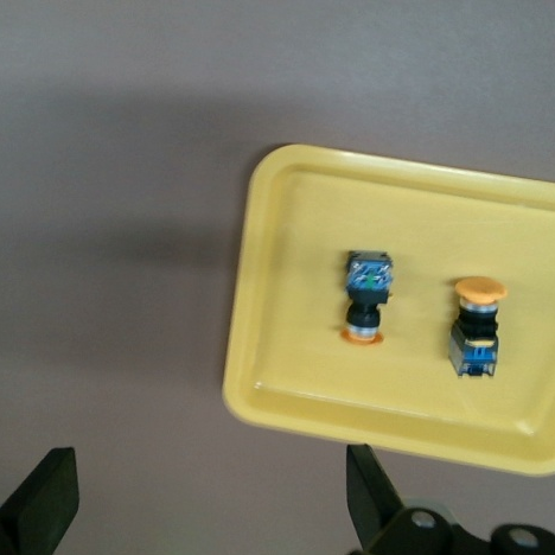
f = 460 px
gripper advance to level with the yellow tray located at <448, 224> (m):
0.22
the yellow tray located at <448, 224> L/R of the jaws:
right
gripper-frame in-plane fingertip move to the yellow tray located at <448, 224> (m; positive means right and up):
[0.18, 0.09]
